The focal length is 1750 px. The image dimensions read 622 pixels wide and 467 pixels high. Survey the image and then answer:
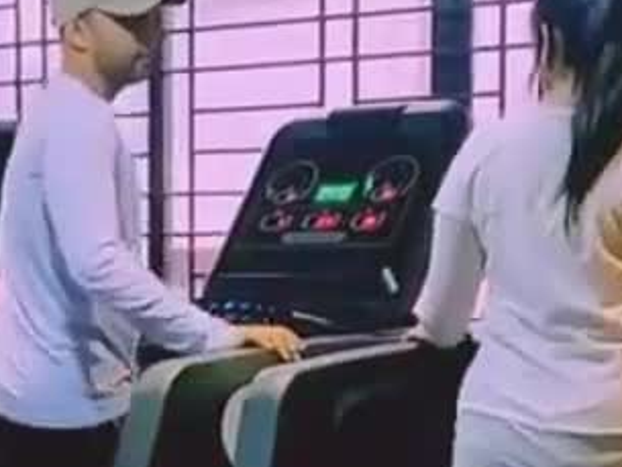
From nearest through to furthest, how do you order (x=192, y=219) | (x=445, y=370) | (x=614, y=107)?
(x=614, y=107) → (x=445, y=370) → (x=192, y=219)

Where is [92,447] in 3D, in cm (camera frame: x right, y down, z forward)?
(-34, 34, 274)

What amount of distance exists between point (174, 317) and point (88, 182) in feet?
0.77

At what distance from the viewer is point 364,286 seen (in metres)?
2.94

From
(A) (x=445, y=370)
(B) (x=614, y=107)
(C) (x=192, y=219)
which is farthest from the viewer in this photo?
(C) (x=192, y=219)

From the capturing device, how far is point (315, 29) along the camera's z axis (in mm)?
3963

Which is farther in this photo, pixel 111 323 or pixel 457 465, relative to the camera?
pixel 111 323

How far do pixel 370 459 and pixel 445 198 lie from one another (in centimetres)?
43

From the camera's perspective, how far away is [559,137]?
82.6 inches

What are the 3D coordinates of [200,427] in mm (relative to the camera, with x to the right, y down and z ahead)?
(-158, 278, 2501)

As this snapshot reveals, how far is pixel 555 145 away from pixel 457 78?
1666 mm

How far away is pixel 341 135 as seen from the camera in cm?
313

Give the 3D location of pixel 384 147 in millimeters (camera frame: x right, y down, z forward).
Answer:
(127, -149, 3066)

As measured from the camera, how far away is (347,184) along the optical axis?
3070mm

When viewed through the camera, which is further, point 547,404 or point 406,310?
point 406,310

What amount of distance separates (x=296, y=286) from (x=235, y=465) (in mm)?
783

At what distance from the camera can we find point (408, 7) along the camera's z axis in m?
3.80

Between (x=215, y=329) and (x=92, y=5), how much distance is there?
562 millimetres

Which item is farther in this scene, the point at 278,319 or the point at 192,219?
the point at 192,219

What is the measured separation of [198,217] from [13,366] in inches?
57.7

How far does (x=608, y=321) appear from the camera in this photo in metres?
2.09

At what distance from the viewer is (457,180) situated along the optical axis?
218 cm

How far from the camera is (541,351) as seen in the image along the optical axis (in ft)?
6.92
